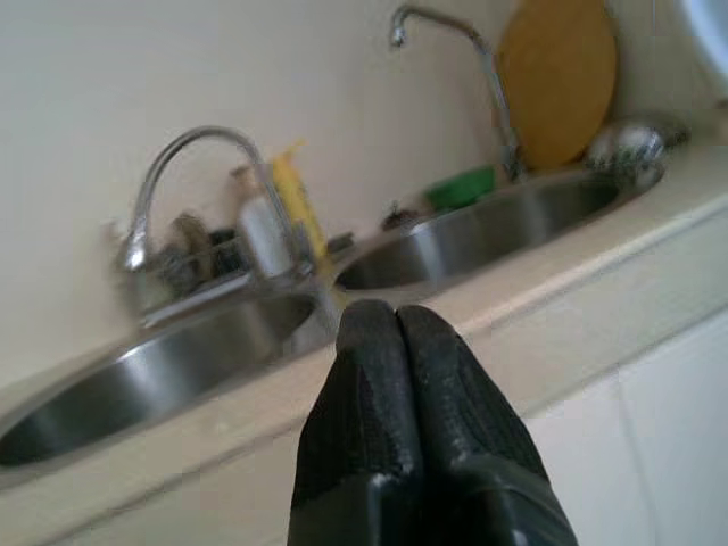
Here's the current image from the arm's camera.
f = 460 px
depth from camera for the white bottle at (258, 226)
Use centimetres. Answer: roughly 76.3 centimeters
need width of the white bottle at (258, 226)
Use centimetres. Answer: roughly 6.6 centimeters
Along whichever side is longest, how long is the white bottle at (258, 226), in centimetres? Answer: roughly 18.7 centimeters
